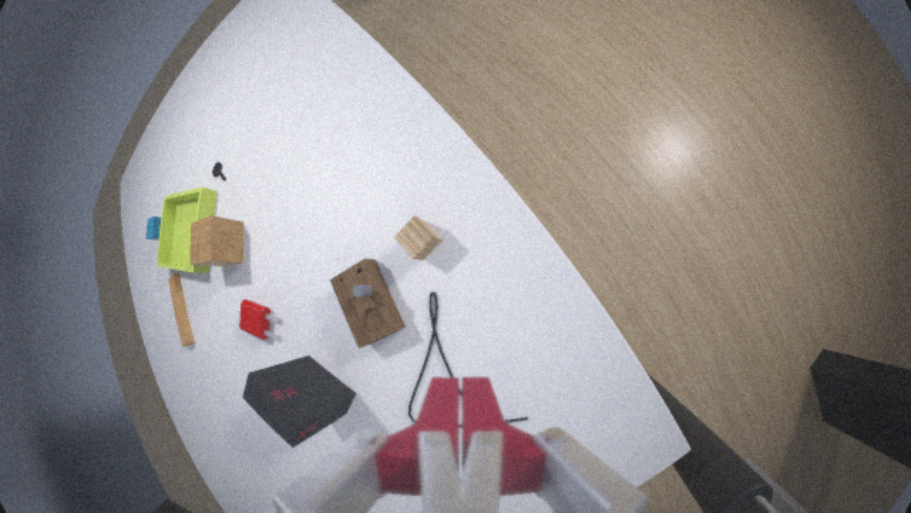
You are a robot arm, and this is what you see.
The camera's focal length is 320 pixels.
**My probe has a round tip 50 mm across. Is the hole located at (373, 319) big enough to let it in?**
no

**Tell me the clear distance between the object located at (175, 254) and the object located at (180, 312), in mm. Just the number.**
9

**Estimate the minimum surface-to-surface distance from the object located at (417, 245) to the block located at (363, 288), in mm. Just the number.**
39

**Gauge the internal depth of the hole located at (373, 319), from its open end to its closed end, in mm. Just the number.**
4

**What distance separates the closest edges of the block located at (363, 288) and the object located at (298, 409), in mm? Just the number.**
60

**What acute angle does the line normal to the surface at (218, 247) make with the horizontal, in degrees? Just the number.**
1

